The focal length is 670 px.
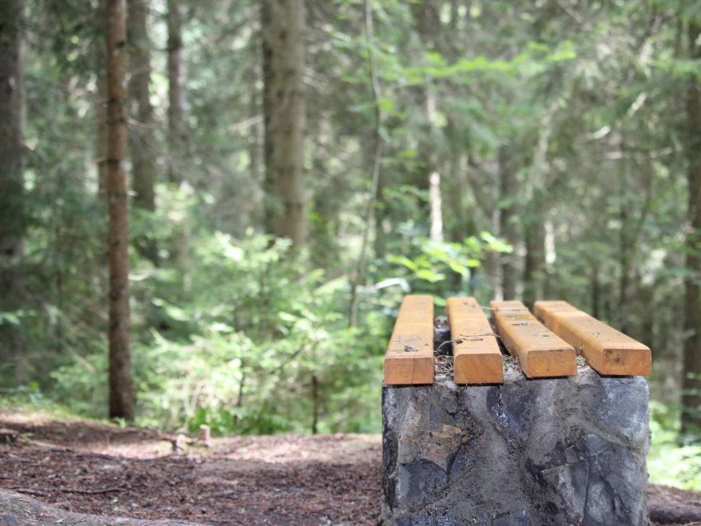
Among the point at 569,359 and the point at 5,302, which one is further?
the point at 5,302

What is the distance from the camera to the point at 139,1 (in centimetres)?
865

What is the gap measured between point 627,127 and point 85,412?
1205 cm

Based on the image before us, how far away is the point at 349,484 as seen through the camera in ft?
13.7

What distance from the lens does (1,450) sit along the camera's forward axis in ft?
13.8

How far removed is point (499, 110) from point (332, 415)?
28.7 ft

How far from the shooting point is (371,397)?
7.13 metres

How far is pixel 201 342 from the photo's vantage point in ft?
23.7

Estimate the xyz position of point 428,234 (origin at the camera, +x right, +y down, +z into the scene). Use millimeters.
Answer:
(1247, -452, 10612)

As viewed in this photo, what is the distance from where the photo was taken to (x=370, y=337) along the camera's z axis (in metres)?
7.83

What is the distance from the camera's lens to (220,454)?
16.5 feet

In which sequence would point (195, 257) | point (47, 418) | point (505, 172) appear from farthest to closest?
point (505, 172)
point (195, 257)
point (47, 418)

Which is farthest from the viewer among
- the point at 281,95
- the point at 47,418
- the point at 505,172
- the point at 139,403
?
the point at 505,172

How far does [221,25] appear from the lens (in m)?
14.8

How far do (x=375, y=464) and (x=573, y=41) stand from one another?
8.30m

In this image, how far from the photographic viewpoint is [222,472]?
4402 mm

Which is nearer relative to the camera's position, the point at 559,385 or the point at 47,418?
the point at 559,385

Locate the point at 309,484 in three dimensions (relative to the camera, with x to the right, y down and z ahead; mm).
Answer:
(-254, 1383, 4185)

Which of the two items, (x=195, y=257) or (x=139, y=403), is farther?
(x=195, y=257)

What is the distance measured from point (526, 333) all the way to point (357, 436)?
2824mm

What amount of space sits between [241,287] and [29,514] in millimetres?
4820

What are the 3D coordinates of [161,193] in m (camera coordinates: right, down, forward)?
(-4.79, -1.76, 17.12)

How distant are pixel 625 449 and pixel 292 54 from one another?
8.45 metres
